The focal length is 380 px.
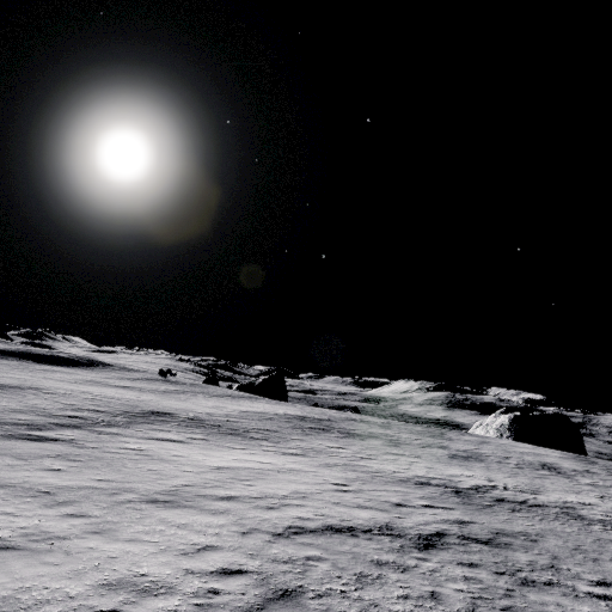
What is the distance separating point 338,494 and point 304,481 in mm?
1759

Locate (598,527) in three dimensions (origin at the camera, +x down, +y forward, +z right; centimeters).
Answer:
(856, 1520, 1110)

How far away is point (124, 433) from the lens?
19.8 m

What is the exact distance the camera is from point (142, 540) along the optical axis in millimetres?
7583

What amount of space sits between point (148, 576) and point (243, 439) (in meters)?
18.0

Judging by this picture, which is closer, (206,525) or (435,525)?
(206,525)

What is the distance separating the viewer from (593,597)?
860 cm

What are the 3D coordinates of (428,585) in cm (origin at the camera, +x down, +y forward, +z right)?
(563, 774, 242)

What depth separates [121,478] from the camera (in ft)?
38.5

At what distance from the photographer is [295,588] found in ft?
22.0

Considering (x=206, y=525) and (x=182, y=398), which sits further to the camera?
(x=182, y=398)

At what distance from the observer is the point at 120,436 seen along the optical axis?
18.7m

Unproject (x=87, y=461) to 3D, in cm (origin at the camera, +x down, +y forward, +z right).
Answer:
(566, 1318, -784)

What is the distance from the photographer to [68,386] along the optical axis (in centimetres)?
3755

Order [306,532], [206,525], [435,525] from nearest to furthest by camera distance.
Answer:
[206,525] < [306,532] < [435,525]

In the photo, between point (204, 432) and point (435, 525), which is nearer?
point (435, 525)

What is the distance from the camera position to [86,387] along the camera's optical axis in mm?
39044

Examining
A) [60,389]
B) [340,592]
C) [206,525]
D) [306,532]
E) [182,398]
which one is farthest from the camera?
[182,398]

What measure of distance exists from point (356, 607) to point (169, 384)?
6208cm

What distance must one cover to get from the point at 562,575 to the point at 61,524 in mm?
11684

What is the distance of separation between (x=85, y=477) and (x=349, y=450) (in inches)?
717

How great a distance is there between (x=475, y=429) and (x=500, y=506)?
2355 inches

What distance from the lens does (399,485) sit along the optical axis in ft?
55.9
